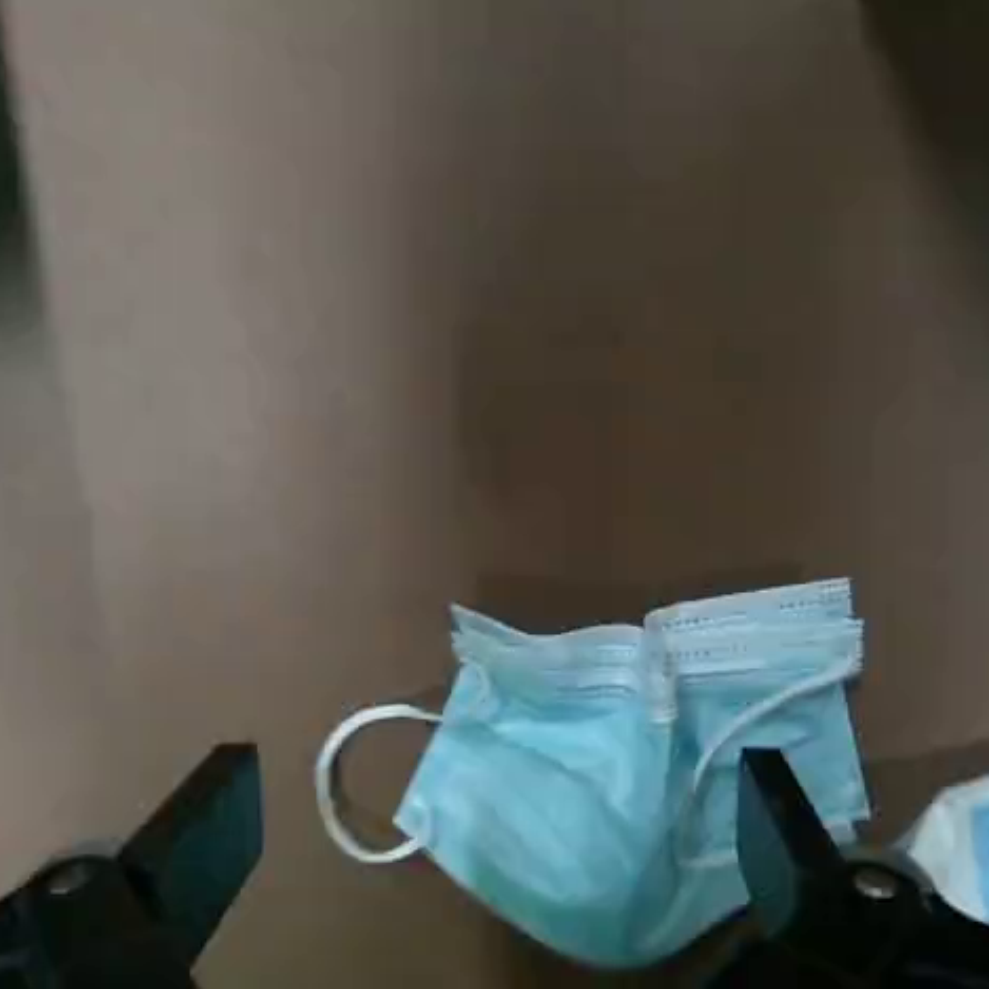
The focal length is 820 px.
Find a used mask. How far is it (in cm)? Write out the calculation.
Location: (570, 793)
Endpoints: (318, 803), (859, 765)
Size in pixels = √((859 − 318)² + (803 − 765)²) = 542 px
Physical size ≈ 16.8 cm
Distance = focal length × physical size ÷ size in pixels = 820 × 16.8 ÷ 542 = 25.4 cm
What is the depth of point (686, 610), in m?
0.231
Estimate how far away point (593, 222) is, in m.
0.210
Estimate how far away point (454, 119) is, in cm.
20.4
